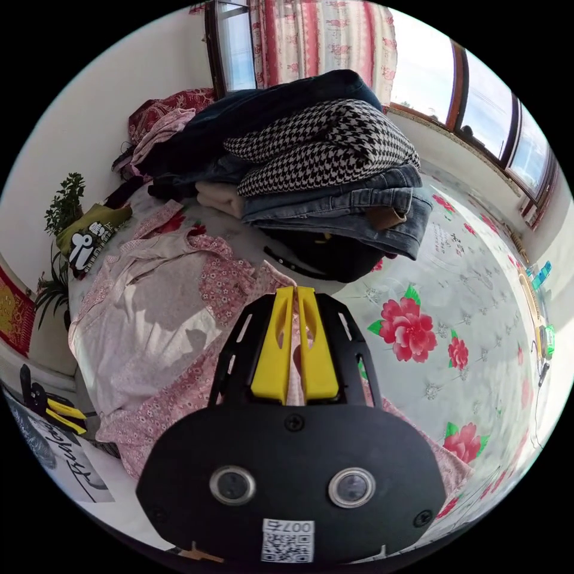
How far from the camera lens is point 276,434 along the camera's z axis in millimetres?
41

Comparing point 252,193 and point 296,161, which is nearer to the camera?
point 296,161

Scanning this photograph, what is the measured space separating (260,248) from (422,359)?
0.400 meters

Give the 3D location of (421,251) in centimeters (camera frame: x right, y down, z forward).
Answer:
(35.8, -11.0, 35.9)

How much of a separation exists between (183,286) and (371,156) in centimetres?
38.7

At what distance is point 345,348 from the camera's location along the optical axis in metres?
0.073

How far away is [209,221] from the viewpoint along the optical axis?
1.406 ft

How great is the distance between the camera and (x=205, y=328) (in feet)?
0.908

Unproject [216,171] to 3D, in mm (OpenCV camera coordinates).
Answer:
(-162, -272, 302)

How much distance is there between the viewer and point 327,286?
31.4cm

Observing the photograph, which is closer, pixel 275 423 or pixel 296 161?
pixel 275 423

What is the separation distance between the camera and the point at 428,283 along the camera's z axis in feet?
1.022

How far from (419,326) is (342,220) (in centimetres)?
25.3

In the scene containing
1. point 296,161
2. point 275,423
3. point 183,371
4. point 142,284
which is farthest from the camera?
point 142,284

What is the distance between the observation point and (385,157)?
0.127 m

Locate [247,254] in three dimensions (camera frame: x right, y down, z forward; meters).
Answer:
(-0.091, -0.084, 0.359)

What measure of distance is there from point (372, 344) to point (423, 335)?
12.0cm

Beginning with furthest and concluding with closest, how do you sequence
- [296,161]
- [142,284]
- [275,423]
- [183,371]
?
[142,284]
[183,371]
[296,161]
[275,423]

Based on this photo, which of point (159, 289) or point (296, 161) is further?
point (159, 289)

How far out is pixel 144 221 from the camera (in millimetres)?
477

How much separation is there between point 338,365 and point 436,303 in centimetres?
37.9

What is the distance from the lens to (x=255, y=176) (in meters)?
0.234

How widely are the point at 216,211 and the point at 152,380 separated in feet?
1.540
